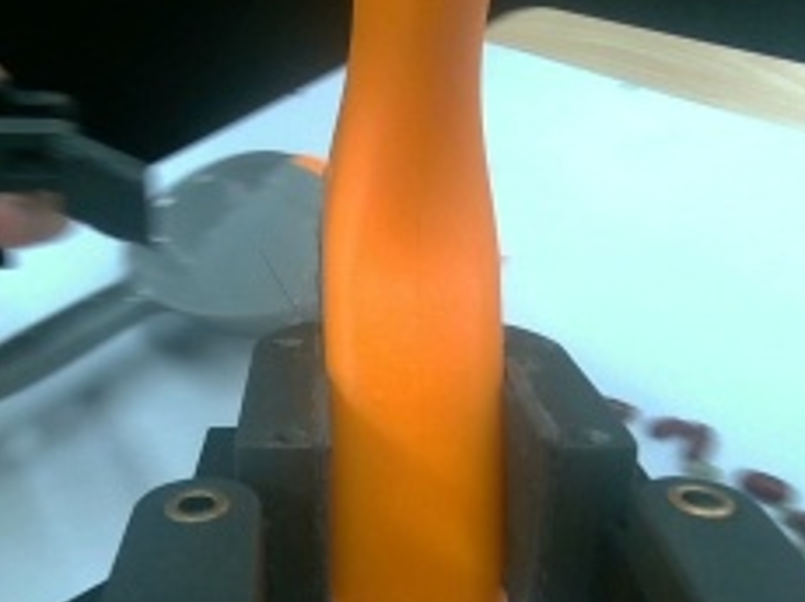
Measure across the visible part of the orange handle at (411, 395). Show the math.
Physical span ~ 1.9 cm
Edges: (335, 396), (499, 394)
Span in the image = sqrt((499 - 335)**2 + (396 - 394)**2) = 164 px
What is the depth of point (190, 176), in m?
0.445
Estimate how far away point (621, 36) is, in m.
0.540
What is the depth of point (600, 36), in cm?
54.7
